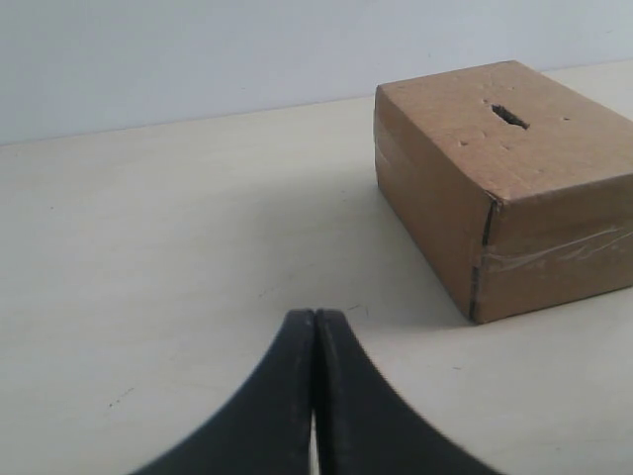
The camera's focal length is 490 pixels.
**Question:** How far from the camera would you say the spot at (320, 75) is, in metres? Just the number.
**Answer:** 0.654

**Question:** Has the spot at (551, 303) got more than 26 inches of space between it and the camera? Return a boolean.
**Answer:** false

